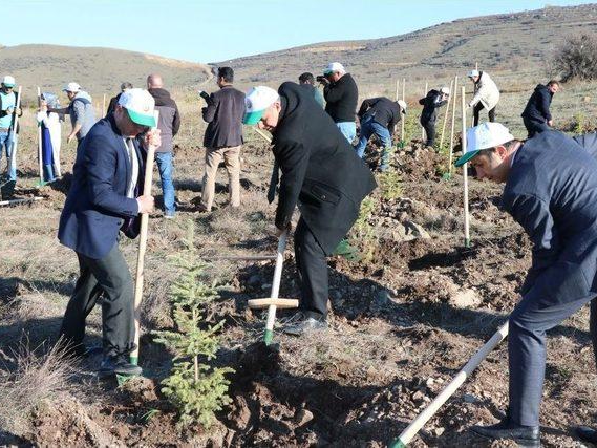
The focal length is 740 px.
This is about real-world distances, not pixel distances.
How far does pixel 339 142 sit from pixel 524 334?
7.11ft

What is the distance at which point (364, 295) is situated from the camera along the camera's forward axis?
252 inches

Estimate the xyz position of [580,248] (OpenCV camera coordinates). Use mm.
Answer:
(1320, 113, 3450)

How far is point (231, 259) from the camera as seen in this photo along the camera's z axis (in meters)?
6.99

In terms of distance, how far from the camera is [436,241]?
325 inches

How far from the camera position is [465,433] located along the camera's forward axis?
3917 mm

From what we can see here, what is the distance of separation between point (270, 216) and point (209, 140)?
4.15ft

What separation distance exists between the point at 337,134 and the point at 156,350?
213 centimetres

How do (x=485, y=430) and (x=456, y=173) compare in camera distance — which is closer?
(x=485, y=430)

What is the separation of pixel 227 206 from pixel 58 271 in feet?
10.1

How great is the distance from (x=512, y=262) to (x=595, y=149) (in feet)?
10.4

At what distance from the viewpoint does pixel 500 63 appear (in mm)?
66812

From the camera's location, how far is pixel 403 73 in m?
65.3

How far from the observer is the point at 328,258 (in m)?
7.17

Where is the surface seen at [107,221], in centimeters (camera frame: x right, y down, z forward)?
(-122, -1, 476)

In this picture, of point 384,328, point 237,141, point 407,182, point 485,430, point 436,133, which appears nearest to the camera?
point 485,430

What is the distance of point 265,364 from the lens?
16.4 ft

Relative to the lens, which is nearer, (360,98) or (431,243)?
(431,243)

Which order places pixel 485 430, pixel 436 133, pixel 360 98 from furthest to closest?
pixel 360 98, pixel 436 133, pixel 485 430

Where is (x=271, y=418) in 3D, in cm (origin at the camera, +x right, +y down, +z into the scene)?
(-17, 119, 454)

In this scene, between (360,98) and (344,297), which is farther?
(360,98)

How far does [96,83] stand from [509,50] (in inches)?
1695

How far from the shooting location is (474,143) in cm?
355
